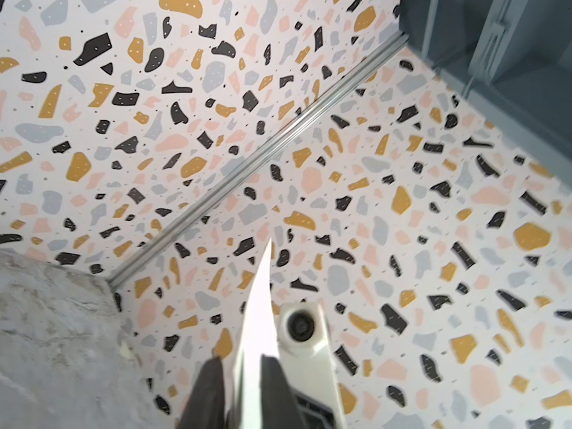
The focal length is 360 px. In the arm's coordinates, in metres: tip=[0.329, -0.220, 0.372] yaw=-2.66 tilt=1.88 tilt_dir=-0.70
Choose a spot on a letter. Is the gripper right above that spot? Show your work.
Letter: at (256, 327)
Going straight down, the gripper lands at: (240, 385)
Offset right in the image ≈ -0.004 m
Offset up in the image ≈ 0.014 m
Image right, in the arm's axes = (cos(yaw), sin(yaw)) = (cos(-2.66), sin(-2.66)) = (-0.886, -0.463)
Image up, in the arm's axes = (-sin(yaw), cos(yaw)) = (0.463, -0.886)
Move = offset right × image right + offset up × image up = -0.004 × (-0.886, -0.463) + 0.014 × (0.463, -0.886) = (0.010, -0.011) m
Goal = tip + move = (0.329, -0.220) + (0.010, -0.011) = (0.339, -0.231) m
Length of the move = √(0.010² + (-0.011)²) = 0.015 m
Lined up (within 0.02 m)? 0.015 < 0.02, so yes
